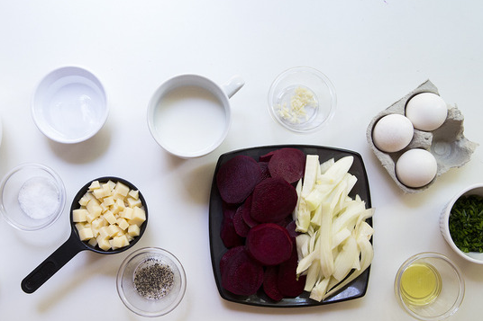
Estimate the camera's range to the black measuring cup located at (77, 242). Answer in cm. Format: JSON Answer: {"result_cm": 49.9}
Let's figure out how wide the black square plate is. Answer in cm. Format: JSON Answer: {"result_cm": 21.0}
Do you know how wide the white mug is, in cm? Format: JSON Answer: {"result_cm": 9.3}
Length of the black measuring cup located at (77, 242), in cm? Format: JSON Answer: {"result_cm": 17.2}
